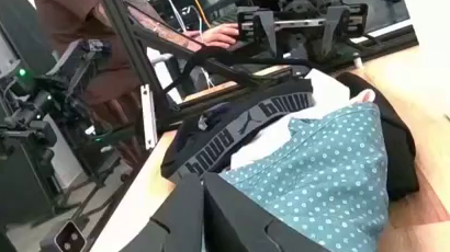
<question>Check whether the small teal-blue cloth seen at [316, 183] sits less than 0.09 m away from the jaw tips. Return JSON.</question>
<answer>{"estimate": false}</answer>
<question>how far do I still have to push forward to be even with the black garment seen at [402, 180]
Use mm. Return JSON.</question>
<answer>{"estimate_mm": 192}</answer>
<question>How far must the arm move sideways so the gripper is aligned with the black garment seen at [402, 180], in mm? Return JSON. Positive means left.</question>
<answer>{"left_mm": -201}</answer>
